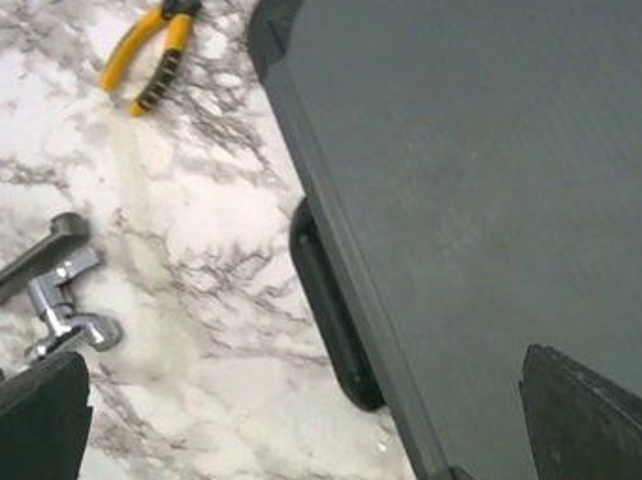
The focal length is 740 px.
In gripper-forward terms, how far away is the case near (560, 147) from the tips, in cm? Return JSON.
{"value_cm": 16.4}
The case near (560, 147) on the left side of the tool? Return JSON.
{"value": false}
